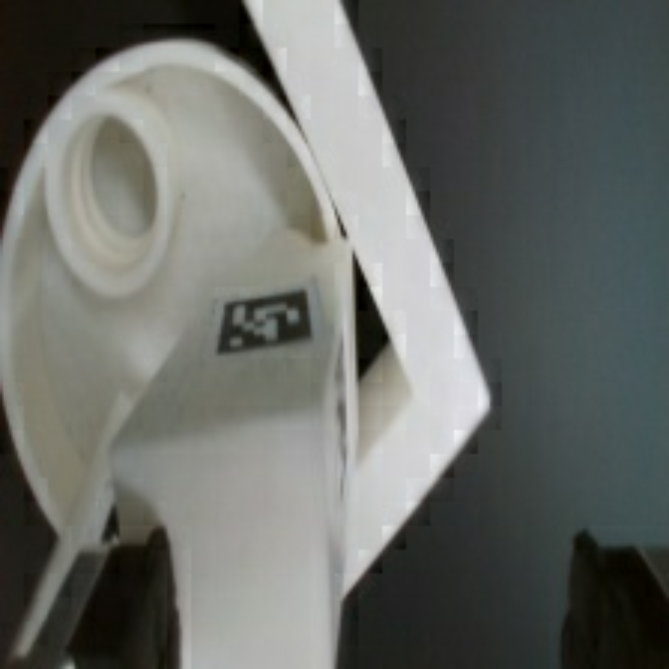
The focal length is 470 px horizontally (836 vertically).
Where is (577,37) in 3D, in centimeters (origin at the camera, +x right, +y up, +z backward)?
(8.7, 6.0, -17.2)

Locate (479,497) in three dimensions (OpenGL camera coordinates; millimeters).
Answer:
(60, -41, -202)

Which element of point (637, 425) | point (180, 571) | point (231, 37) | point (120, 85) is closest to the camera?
point (180, 571)

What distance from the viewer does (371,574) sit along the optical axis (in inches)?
7.93

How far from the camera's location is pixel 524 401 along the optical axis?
19.7 cm

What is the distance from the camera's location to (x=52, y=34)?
5.78 inches

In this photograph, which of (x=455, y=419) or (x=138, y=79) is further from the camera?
(x=455, y=419)

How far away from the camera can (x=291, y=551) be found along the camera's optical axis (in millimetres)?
85

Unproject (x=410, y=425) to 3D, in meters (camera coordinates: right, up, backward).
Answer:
(0.024, -0.018, -0.157)

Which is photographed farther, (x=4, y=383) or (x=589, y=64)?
(x=589, y=64)

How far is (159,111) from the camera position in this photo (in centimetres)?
14.2

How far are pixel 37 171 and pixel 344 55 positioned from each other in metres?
0.084

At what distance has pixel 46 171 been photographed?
0.126m

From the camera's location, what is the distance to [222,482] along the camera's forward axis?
81 millimetres

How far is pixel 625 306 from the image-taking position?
0.195m

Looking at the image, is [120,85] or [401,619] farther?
[401,619]

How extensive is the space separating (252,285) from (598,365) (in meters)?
0.152

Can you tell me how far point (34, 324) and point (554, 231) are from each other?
18.1 centimetres

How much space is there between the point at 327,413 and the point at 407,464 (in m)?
0.079

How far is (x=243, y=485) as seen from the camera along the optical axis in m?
0.082

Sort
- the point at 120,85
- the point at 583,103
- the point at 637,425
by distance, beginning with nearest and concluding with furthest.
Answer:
the point at 120,85
the point at 583,103
the point at 637,425

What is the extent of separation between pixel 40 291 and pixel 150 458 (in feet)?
0.288

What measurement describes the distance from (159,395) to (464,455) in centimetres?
14.0
